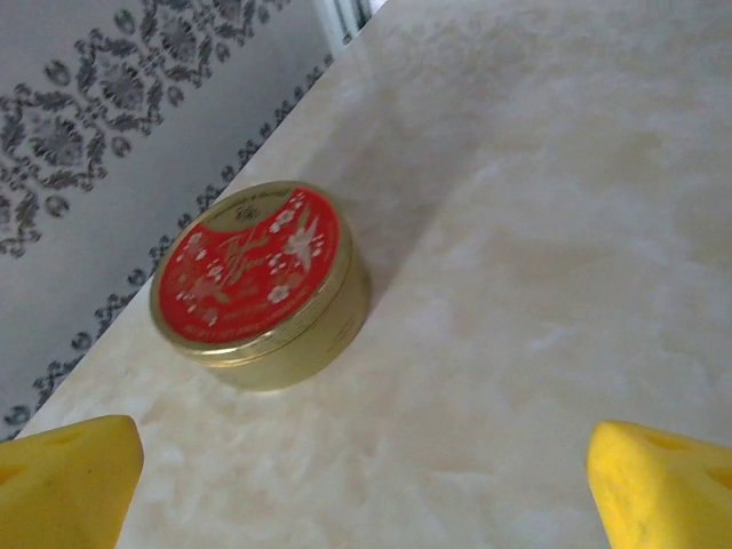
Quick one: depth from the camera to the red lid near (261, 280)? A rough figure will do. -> 192 millimetres
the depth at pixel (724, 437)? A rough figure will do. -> 141 millimetres
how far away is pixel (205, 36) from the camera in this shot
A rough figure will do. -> 348 millimetres
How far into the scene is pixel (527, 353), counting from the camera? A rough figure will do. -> 177 millimetres
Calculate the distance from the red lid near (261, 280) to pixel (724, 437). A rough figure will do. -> 173 millimetres
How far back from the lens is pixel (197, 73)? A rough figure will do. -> 349 millimetres
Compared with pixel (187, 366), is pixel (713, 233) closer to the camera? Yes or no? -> yes
